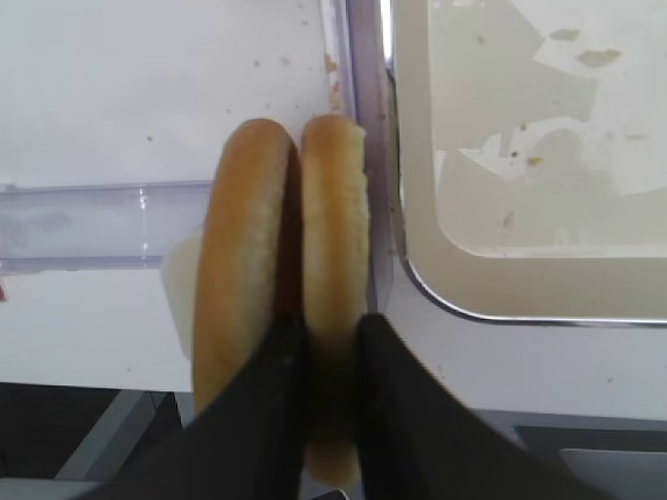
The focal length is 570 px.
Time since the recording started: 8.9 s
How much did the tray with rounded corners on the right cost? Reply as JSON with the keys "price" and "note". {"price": null, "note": "The photo doesn't show what the tray cost."}
Find the depth of the tray at [560, 146]. Reply in plain English. It's roughly 17.7 cm from the lens.
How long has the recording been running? 8.9 seconds
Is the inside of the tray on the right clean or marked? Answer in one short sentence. It is marked with pale patches and small bits of residue.
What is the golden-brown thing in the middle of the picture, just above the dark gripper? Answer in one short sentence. It is a long bread bun, split lengthwise.
